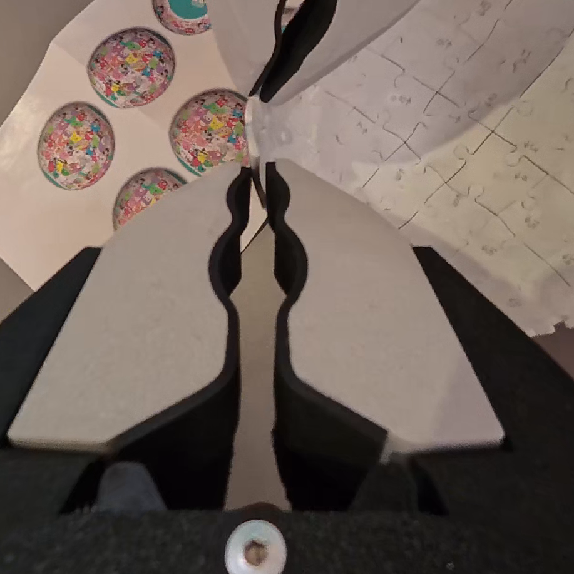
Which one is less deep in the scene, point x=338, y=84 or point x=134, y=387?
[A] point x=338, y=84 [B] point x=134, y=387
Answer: B
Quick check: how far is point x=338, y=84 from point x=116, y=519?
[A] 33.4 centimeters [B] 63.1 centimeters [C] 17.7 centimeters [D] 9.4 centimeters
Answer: C
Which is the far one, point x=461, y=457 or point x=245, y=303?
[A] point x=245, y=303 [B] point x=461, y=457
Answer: A
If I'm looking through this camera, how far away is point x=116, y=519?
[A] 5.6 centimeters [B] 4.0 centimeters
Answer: A
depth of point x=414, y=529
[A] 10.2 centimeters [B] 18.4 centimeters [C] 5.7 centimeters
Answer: C
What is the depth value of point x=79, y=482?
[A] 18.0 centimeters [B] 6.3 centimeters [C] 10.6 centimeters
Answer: B
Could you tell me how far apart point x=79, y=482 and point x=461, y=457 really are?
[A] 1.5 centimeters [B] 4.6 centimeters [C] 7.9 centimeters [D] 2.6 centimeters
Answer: B
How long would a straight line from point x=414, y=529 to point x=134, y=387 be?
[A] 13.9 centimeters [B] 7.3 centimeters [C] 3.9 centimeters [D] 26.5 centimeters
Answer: C
